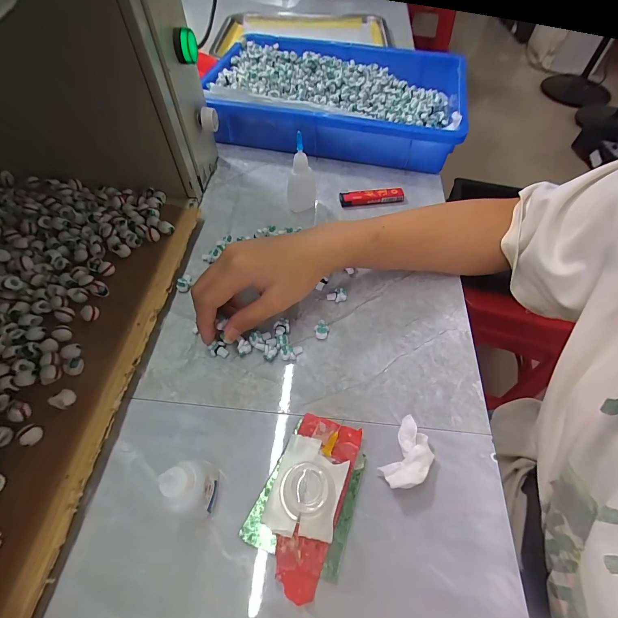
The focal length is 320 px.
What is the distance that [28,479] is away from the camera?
0.729 ft

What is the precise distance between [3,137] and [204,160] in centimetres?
20.9

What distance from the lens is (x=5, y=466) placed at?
8.86 inches

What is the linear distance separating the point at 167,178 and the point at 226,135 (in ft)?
0.423

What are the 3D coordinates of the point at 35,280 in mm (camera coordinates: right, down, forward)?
(-262, -27, 311)

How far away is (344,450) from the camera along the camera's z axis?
0.242 metres

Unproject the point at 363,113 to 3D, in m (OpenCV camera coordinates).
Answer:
(0.081, -0.293, 0.486)

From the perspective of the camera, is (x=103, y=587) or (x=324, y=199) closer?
(x=103, y=587)

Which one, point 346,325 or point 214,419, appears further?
point 346,325

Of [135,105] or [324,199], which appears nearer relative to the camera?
[135,105]

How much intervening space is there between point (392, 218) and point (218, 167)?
27.4 centimetres

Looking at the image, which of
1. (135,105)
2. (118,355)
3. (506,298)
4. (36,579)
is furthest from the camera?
(506,298)

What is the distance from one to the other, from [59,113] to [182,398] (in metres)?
0.323

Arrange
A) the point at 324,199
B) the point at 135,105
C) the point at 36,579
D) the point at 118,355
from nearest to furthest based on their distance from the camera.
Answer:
the point at 36,579
the point at 118,355
the point at 135,105
the point at 324,199

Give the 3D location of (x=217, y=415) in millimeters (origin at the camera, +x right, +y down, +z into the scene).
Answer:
(-74, 86, 261)

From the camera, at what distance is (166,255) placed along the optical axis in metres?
0.336

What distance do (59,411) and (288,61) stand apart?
563 millimetres

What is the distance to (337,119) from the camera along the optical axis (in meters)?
0.399

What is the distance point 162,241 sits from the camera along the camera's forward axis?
346 millimetres

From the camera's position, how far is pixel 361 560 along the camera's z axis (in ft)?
0.689

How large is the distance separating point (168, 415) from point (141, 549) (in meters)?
0.087

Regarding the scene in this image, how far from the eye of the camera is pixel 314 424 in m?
0.252

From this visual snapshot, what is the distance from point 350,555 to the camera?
211mm
